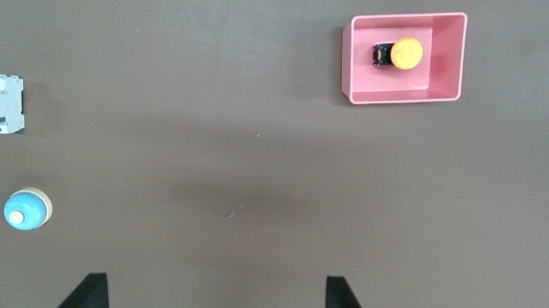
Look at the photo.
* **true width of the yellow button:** 3.7 centimeters
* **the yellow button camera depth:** 45.0 centimeters
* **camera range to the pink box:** 52.4 centimeters
